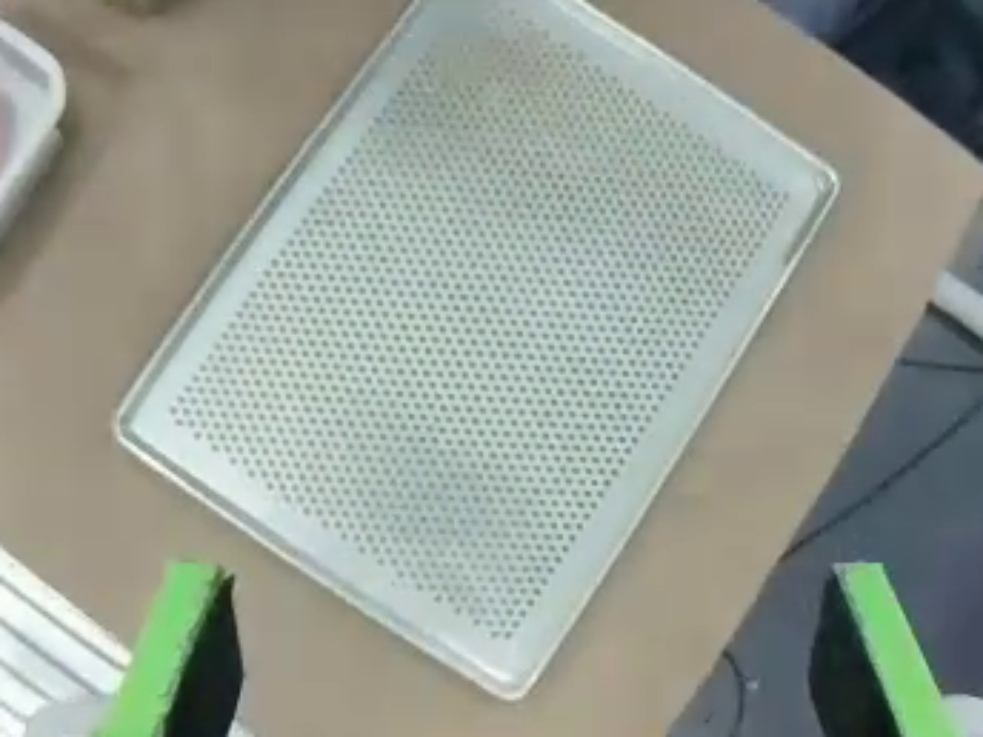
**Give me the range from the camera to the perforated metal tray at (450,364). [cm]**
64.7 centimetres

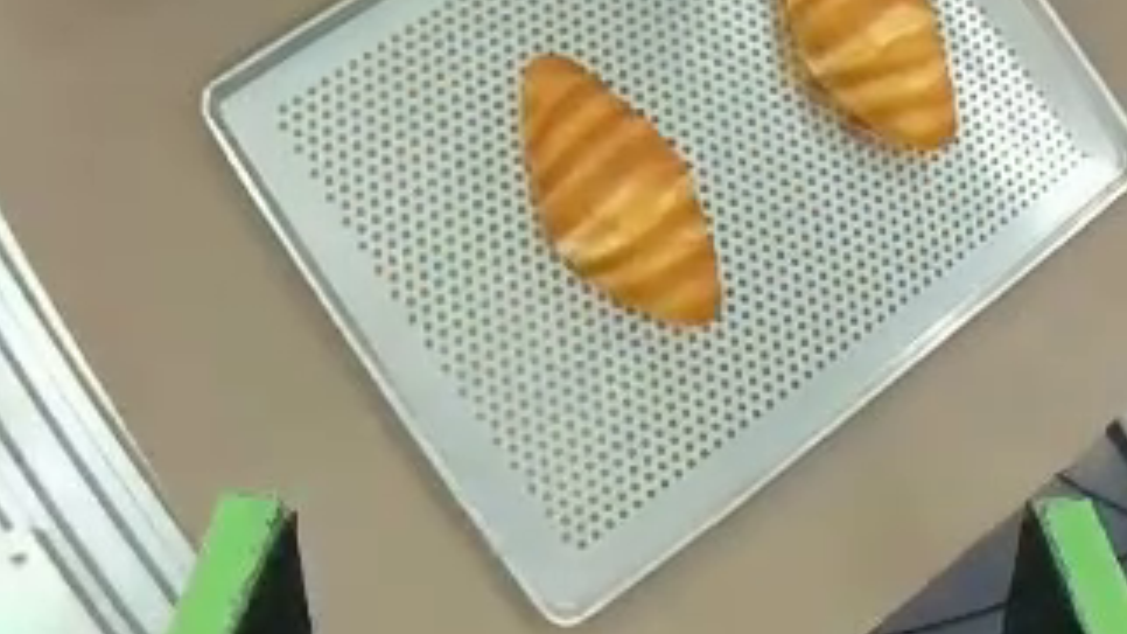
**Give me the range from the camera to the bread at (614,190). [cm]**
57.3 centimetres

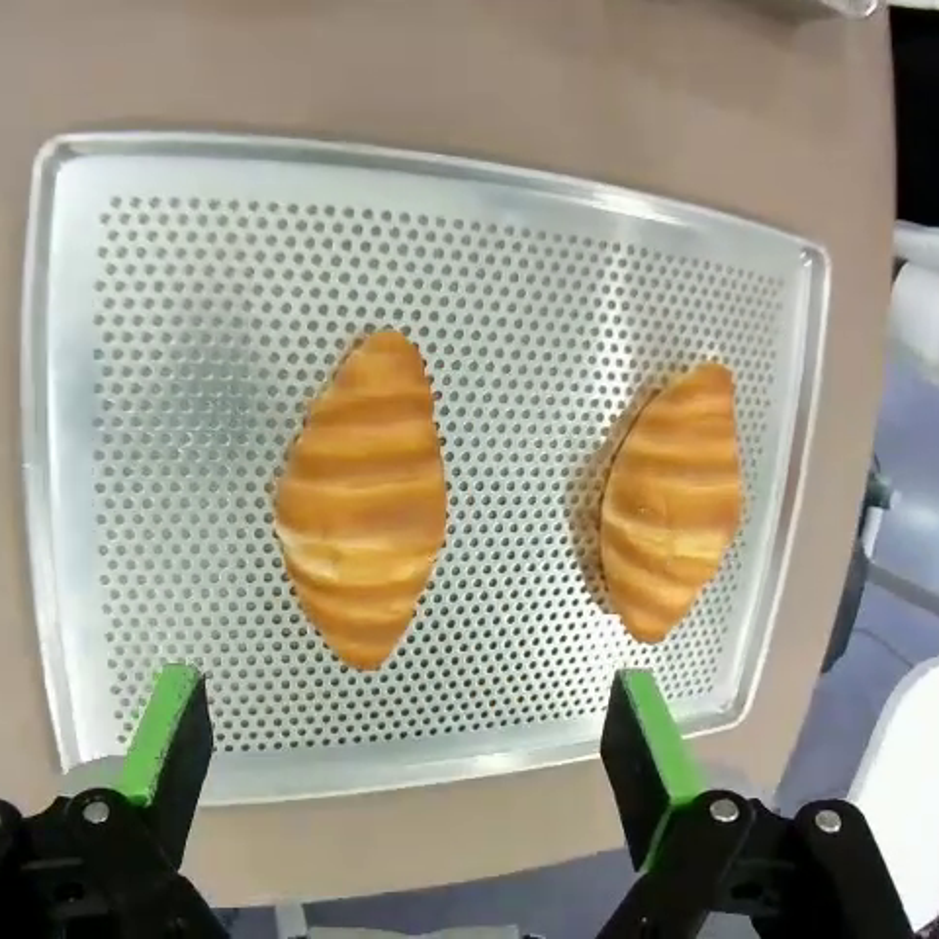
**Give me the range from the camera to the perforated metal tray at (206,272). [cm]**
27.6 centimetres

